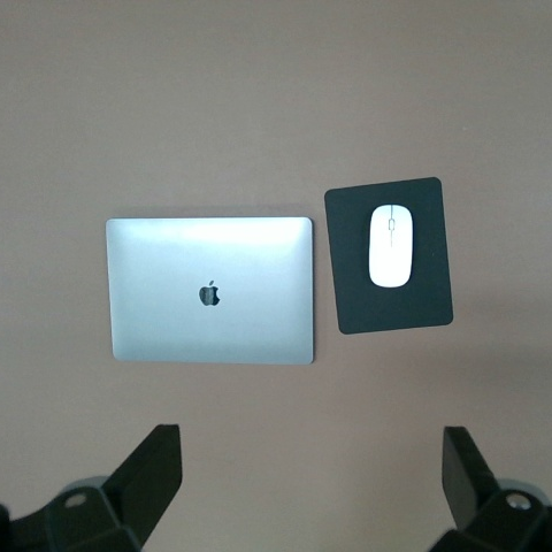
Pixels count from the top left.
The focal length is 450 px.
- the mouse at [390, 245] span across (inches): 2.3
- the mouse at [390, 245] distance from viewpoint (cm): 61.2
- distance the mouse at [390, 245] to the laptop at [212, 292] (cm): 26.5
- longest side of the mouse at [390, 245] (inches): 4.4
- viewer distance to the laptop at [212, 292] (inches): 25.4
